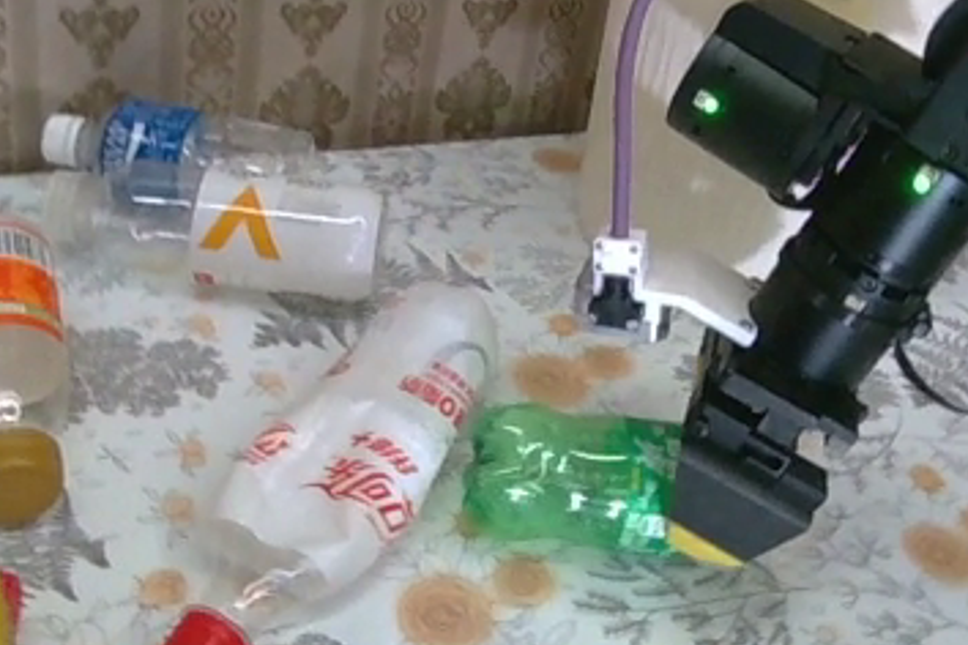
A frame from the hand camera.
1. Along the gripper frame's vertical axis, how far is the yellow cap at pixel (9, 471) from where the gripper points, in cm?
21.0 cm down
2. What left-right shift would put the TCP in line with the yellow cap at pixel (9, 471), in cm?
20.6 cm to the left
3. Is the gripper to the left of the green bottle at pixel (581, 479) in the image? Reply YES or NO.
YES
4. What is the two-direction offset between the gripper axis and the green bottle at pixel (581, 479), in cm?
2.6 cm to the right / 24.3 cm down
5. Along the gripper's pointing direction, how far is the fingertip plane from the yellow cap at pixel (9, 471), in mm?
267 mm
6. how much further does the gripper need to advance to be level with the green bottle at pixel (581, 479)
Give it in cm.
30.3 cm
